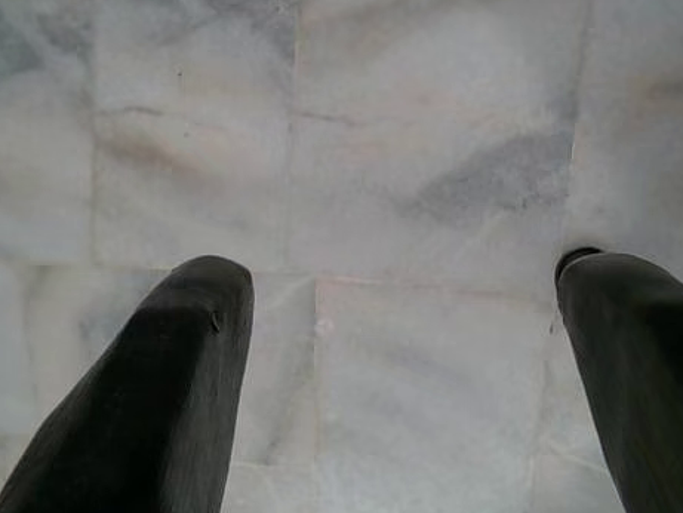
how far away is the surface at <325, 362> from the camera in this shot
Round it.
Roughly 71 cm
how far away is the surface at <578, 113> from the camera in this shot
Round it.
Roughly 61 cm
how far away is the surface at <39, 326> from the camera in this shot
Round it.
Roughly 85 cm
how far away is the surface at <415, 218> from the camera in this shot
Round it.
Roughly 66 cm
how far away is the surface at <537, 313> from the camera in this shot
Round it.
Roughly 64 cm
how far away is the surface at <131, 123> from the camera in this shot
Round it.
Roughly 76 cm
